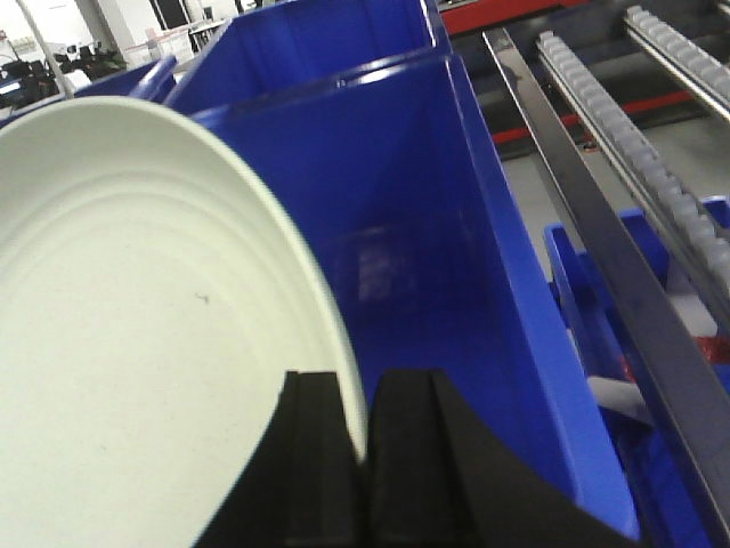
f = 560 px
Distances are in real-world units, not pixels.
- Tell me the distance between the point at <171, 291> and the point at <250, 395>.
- 42 mm
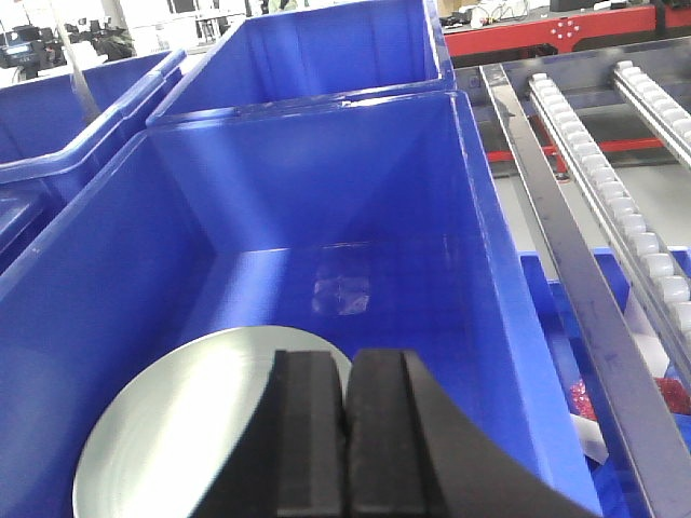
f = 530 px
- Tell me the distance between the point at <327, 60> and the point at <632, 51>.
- 547 mm
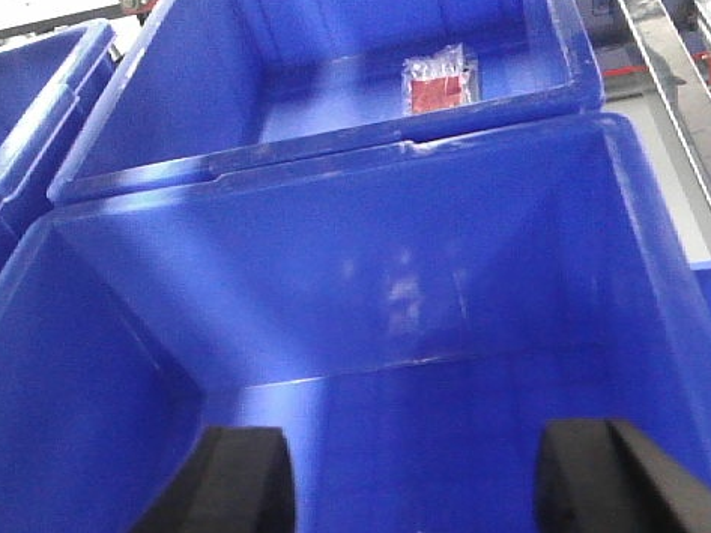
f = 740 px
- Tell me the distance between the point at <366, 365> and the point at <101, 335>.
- 172 mm
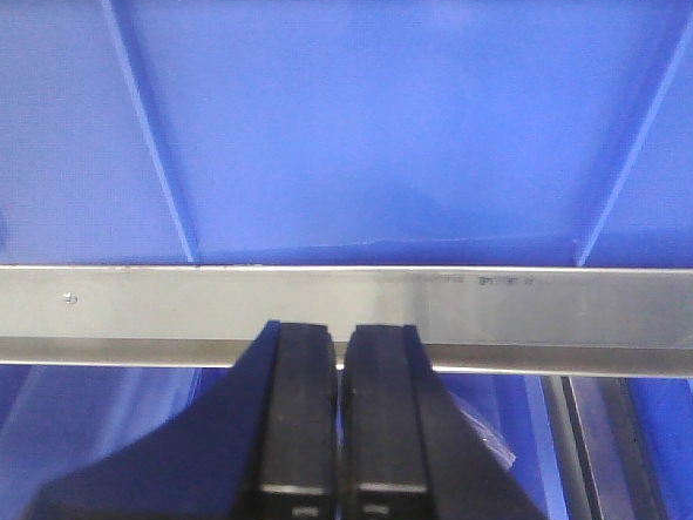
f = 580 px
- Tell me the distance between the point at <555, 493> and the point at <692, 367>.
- 337 mm
